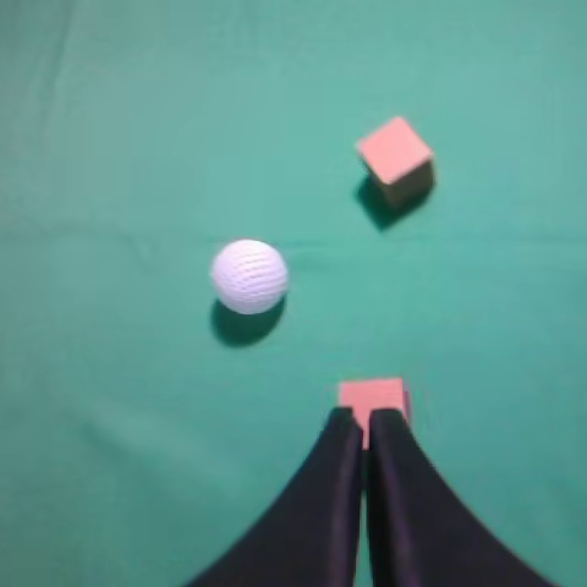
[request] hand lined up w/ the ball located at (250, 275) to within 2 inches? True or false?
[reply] false
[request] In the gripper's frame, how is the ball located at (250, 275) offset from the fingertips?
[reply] 2.1 inches to the left; 2.3 inches down; 7.4 inches forward
